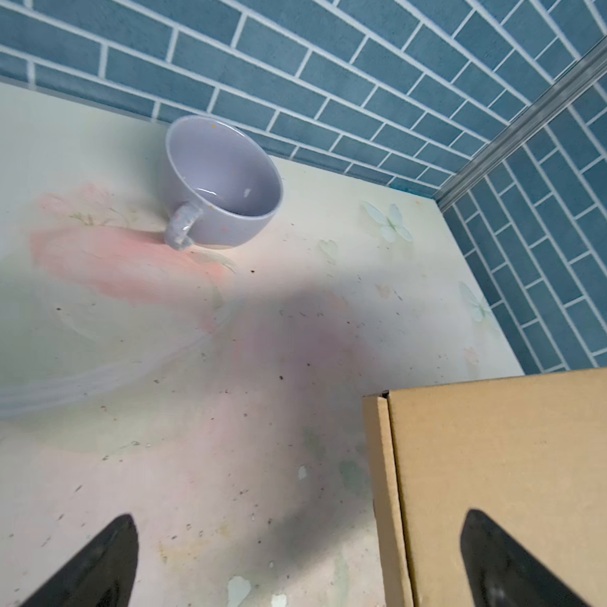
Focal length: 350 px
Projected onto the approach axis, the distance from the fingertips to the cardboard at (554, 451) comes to 7.2 centimeters.
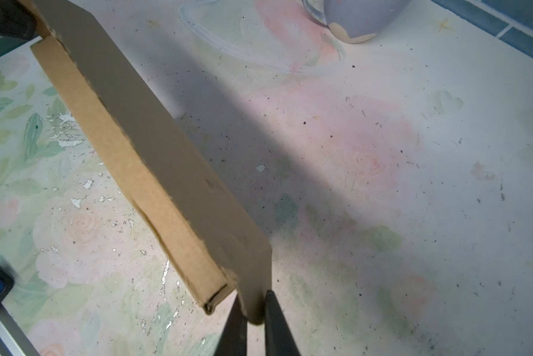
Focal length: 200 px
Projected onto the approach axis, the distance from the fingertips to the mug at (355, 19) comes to 26.6 centimeters.
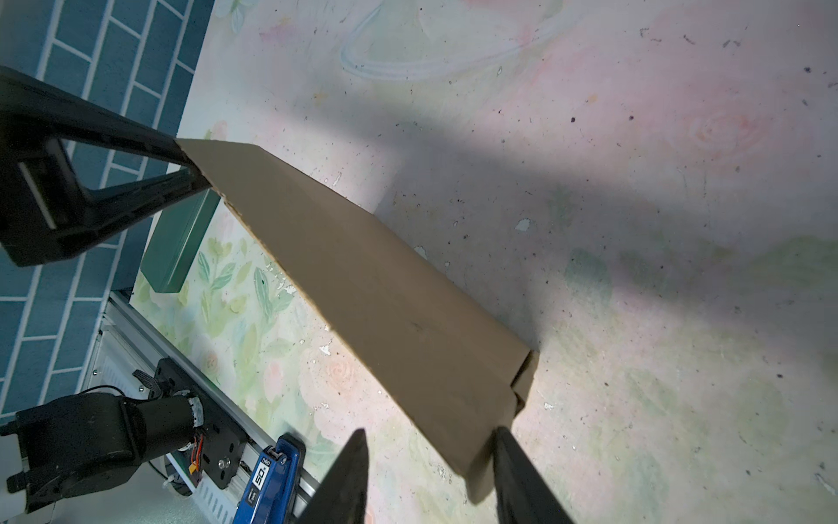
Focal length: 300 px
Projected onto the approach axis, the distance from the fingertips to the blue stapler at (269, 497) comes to 11.3 centimeters.
